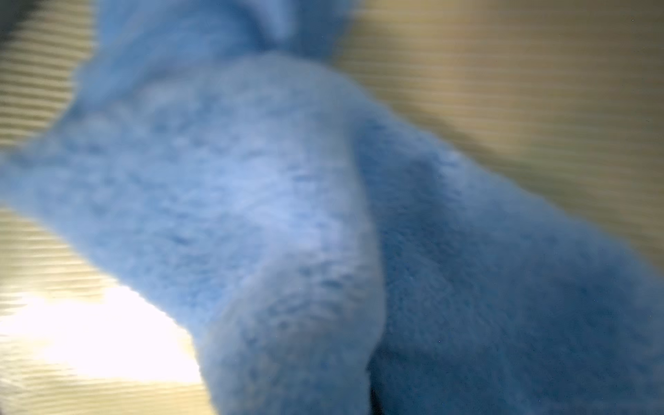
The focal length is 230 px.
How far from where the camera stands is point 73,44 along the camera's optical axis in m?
0.08

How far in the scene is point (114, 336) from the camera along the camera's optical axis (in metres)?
0.12

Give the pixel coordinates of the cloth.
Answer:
(287, 215)

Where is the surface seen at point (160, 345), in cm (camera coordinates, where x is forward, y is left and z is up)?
(11.8, 8.7, -6.3)

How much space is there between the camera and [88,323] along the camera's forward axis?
0.403 feet

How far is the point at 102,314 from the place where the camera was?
118 millimetres

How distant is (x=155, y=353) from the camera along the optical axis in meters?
0.12

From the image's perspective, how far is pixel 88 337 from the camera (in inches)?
5.00

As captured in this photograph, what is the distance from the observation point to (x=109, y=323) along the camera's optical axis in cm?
12.0

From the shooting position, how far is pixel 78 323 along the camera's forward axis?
12.4cm
